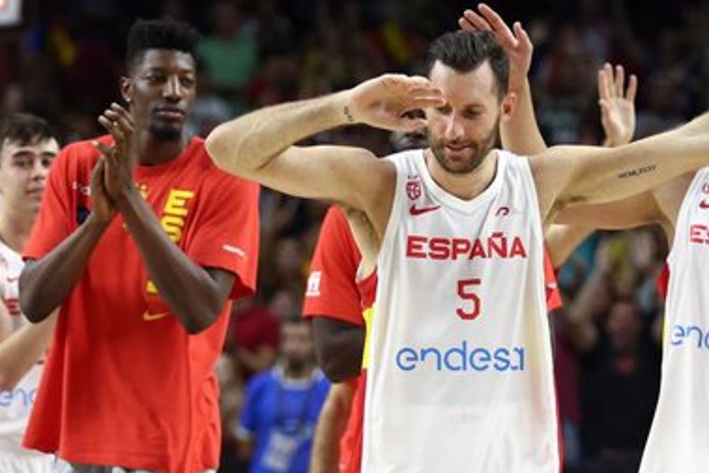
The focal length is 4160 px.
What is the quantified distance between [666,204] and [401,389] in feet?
7.18

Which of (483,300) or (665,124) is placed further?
(665,124)

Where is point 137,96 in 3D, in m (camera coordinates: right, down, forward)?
(-0.77, -0.50, 14.76)

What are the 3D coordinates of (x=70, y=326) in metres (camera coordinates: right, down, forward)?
(-1.00, 0.32, 14.67)

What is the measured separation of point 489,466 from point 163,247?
1648mm

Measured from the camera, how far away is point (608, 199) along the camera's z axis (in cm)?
1336

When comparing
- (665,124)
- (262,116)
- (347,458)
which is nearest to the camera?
(262,116)

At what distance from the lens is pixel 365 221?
13.0 meters

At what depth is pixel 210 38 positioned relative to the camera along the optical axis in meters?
37.5

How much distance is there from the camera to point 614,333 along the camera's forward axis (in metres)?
27.9

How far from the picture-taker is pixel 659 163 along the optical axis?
12977 millimetres

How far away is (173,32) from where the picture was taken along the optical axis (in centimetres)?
1473

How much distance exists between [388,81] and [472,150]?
0.85 m

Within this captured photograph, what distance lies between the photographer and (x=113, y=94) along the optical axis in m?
36.2

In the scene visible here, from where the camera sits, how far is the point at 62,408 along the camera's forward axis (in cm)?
1454

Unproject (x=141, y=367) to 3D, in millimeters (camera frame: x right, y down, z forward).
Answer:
(-742, 456, 14492)

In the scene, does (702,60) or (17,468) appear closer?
(17,468)

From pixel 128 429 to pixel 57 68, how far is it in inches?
892

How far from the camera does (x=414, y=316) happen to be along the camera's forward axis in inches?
501

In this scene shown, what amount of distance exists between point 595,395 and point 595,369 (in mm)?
599

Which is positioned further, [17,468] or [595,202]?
[17,468]

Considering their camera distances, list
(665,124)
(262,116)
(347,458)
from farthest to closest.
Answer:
(665,124)
(347,458)
(262,116)

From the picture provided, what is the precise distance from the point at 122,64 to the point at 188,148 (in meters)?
22.4
